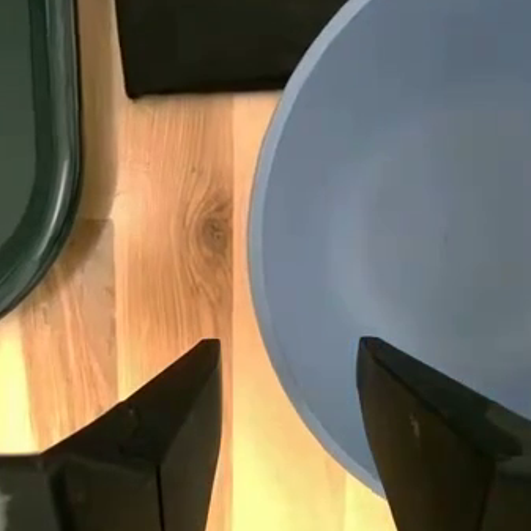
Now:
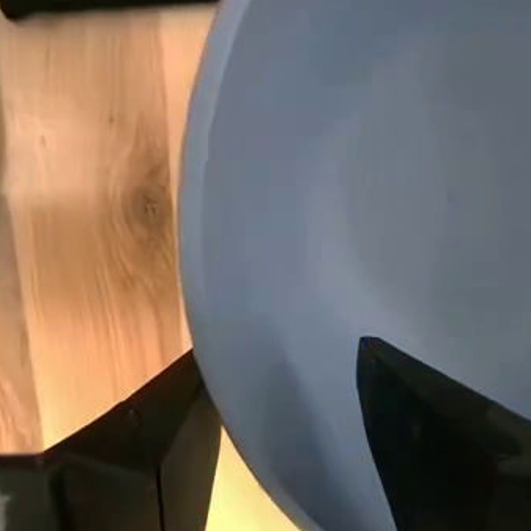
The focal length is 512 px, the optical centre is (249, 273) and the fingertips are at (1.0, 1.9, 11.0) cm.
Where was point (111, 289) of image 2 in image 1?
[181, 295]
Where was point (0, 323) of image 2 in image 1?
[97, 317]
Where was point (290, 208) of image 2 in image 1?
[319, 238]
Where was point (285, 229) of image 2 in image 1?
[315, 252]
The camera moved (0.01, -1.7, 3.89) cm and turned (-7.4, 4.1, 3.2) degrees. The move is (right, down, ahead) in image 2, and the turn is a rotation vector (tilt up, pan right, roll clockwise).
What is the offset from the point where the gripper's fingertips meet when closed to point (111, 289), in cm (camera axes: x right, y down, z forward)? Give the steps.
Same point in image 1: (181, 295)
Lens distortion: small
Without the rotation = (181, 295) rotated by (7.4, -4.1, -3.2) degrees = (143, 233)
Shift in y = 233 − 289 = -56 px
Pixels from centre = 233 − 273 = -40 px
Depth = (focal length × move down − pixels from centre × move ahead) / shift = (512 × (-1.7) − (-40) × 3.89) / (-56) = (-870.4 − (-155.6)) / (-56) = -714.8 / (-56) = 12.8 cm
Right of the camera = (x − centre x) × depth / focal length = (111 − 249) × 12.8 / 512 = -3.5 cm
Down from the camera = (y − centre y) × depth / focal length = (289 − 273) × 12.8 / 512 = 0.4 cm
From the fingertips = (right, down, depth) − fingertips = (-3.5, 0.4, 12.8) − (1.0, 1.9, 11.0) = (-4.5, -1.5, 1.8) cm
Would the fingertips close on that exact spot? no
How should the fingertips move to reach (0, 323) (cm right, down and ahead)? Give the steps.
Same point in image 1: (97, 317)
Lens distortion: small
Without the rotation = (97, 317) rotated by (7.4, -4.1, -3.2) degrees = (58, 261)
Shift in y = 261 − 323 = -62 px
Pixels from centre = 261 − 273 = -12 px
Depth = (focal length × move down − pixels from centre × move ahead) / shift = (512 × (-1.7) − (-12) × 3.89) / (-62) = (-870.4 − (-46.68)) / (-62) = -823.72 / (-62) = 13.3 cm
Right of the camera = (x − centre x) × depth / focal length = (0 − 249) × 13.3 / 512 = -6.5 cm
Down from the camera = (y − centre y) × depth / focal length = (323 − 273) × 13.3 / 512 = 1.3 cm
From the fingertips = (right, down, depth) − fingertips = (-6.5, 1.3, 13.3) − (1.0, 1.9, 11.0) = (-7.5, -0.6, 2.3) cm
Would the fingertips close on that exact spot? no
